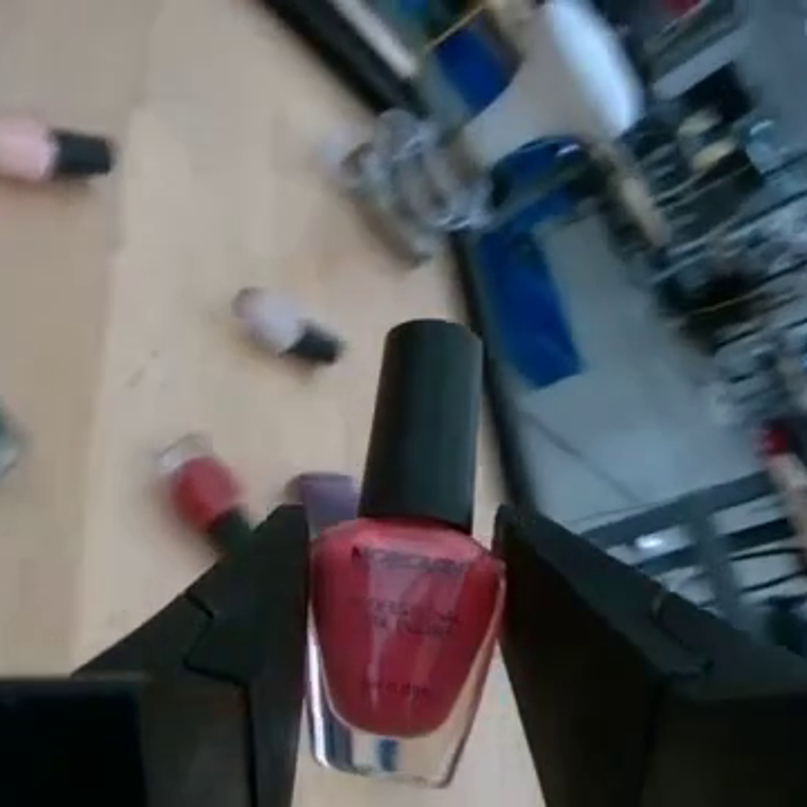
lens-to-black cap near (x=422, y=422) distance ... 10 centimetres
range to the red nail polish bottle near (x=404, y=610) ... 9 centimetres
